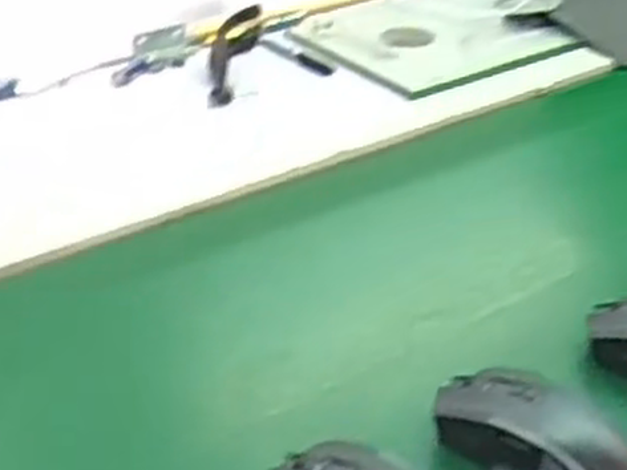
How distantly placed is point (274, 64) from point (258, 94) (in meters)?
0.06

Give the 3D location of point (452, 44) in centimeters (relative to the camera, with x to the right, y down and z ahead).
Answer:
(13.7, -18.9, 103.8)

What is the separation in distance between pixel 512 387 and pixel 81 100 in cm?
54.6

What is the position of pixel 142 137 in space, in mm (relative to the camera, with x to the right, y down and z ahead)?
(-148, -84, 892)

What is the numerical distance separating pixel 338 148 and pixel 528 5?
11.56 inches

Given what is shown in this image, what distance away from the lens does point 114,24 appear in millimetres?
1009

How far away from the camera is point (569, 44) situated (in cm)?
102.1

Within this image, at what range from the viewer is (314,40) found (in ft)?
3.46

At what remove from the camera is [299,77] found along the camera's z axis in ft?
3.20

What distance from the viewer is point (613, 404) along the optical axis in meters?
0.62

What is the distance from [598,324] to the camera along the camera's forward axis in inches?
24.56

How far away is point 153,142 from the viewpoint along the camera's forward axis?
885 mm

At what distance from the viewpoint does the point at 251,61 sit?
100.7 cm

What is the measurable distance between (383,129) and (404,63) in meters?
0.13

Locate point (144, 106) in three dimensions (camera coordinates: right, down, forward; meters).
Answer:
(-0.154, -0.116, 0.936)

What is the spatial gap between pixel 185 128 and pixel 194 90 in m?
0.07

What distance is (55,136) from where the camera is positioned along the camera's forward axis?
89.4 cm
